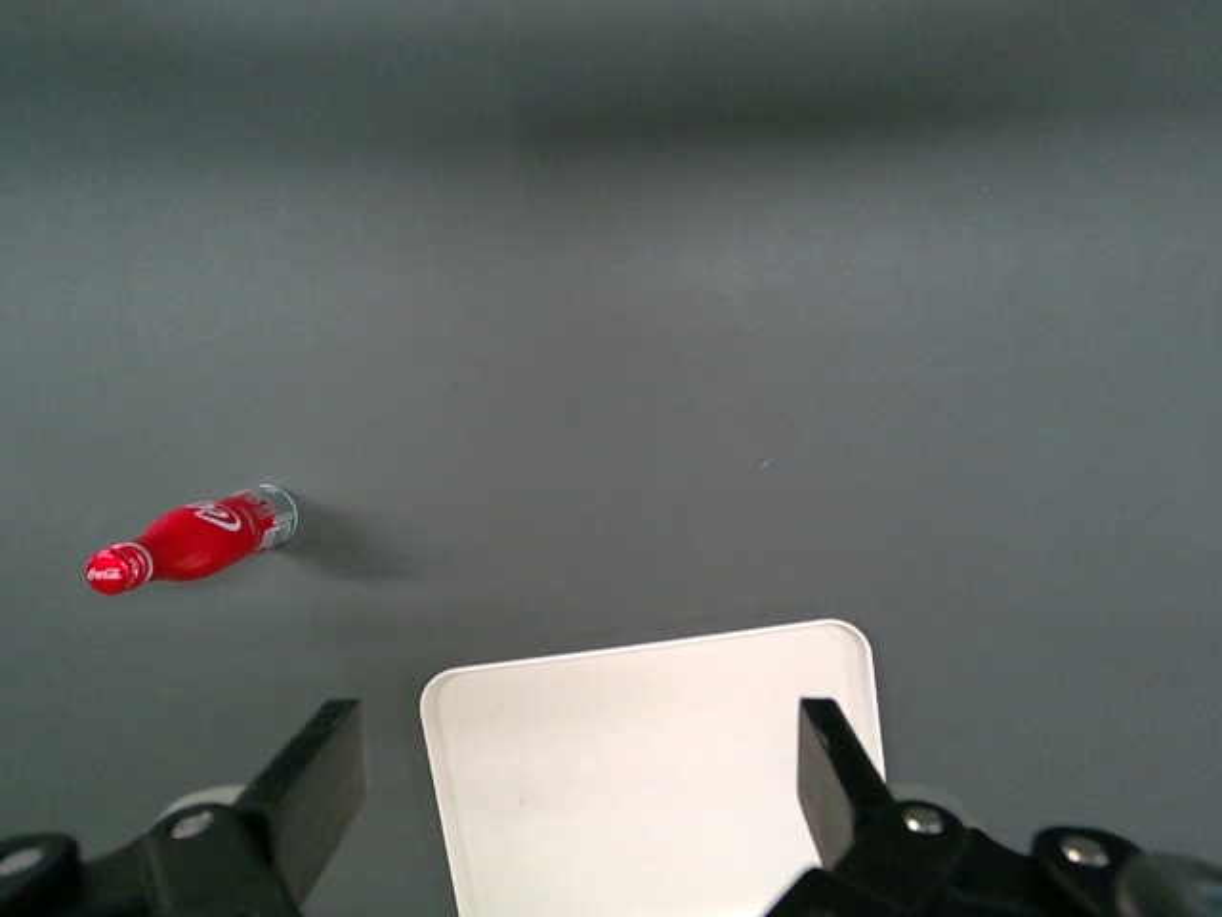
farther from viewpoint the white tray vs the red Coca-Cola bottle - The white tray
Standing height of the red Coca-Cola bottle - 6.7 inches
